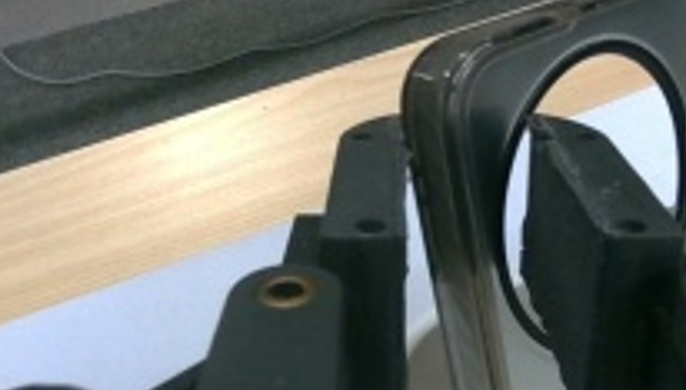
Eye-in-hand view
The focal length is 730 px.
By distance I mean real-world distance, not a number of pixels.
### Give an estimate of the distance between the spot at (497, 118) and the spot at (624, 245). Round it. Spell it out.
Three centimetres.

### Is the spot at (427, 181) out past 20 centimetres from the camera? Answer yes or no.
No.

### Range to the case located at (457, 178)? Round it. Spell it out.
Nine centimetres.

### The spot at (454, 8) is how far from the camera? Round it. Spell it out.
One hundred forty-seven centimetres.

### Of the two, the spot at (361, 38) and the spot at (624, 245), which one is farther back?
The spot at (361, 38).

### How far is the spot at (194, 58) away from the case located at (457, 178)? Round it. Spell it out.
One hundred forty-one centimetres.

